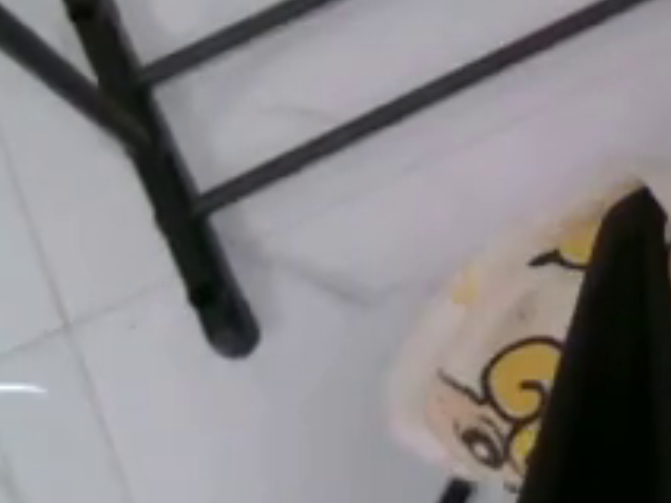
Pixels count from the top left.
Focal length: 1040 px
Give me the range from the camera to the spot at 175,381.
Approximately 94.5 cm
How far off is the spot at 169,216 from whoever took this picture?
Approximately 95.8 cm
How far away from the viewer does the spot at 435,20 sit?
Approximately 98.9 cm
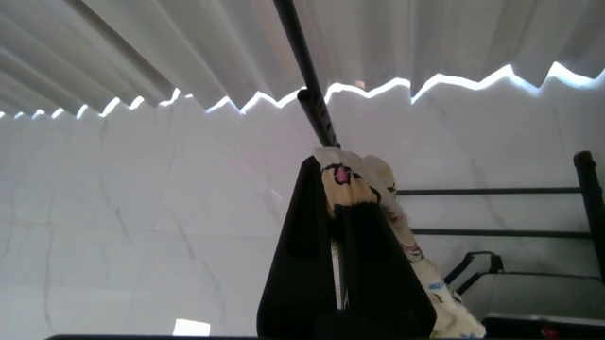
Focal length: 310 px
Give me the range from the camera to the spot at 554,239.
Approximately 94.3 cm
How far off is the spot at 429,211 from whoever took this picture?
Approximately 107.8 cm
How far away from the viewer does the spot at 134,284 sit?
Approximately 127.2 cm
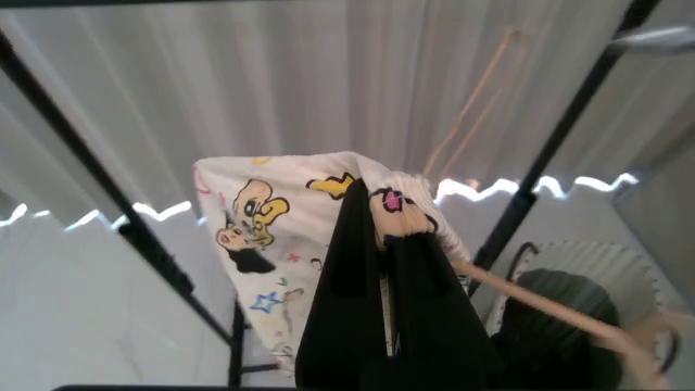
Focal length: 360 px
Give me the range from the camera to the spot at 485,213.
Approximately 150.5 cm
How far off is the spot at 27,297 from whoever took this picture?
Approximately 126.0 cm
How far away from the viewer does the spot at 512,160 sit?
Approximately 139.2 cm
